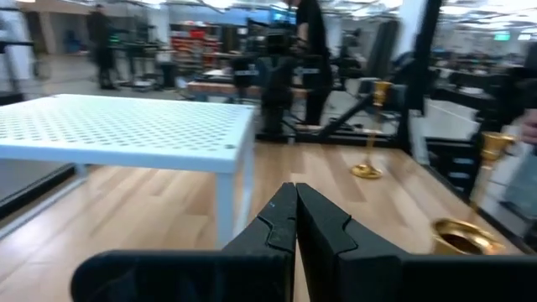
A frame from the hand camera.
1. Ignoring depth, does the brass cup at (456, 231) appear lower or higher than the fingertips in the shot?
lower
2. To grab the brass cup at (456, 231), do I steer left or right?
right
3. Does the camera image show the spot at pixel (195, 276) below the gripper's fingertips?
yes
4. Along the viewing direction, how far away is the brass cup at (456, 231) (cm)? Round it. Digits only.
38
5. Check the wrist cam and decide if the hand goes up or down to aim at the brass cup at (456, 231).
down
